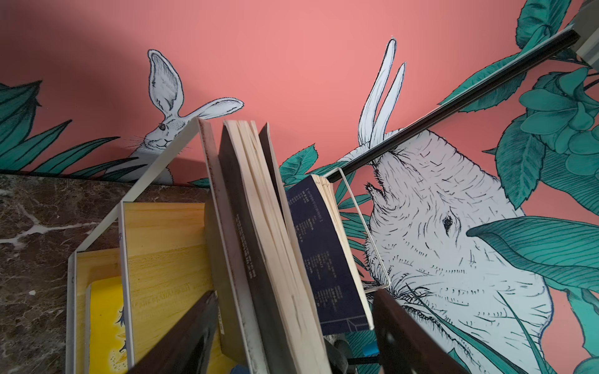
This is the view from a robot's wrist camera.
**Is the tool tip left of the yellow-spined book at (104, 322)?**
no

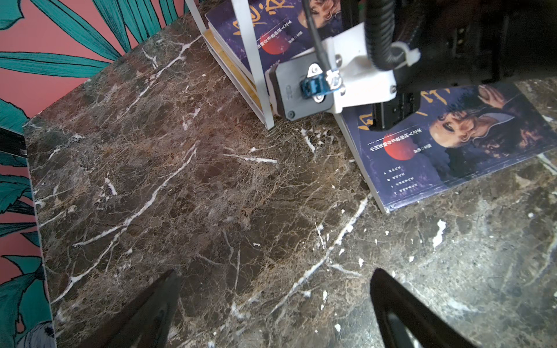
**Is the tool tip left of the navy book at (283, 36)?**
yes

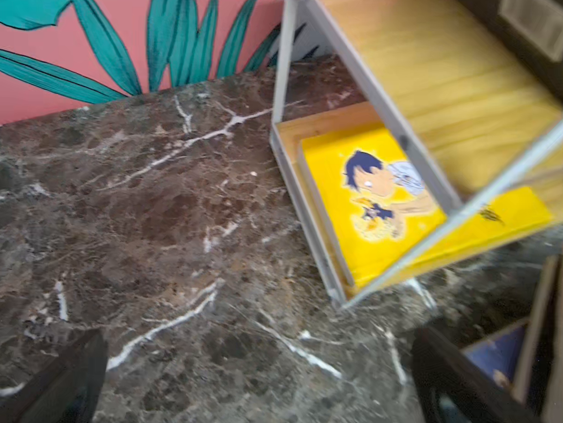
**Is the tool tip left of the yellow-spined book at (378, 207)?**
yes

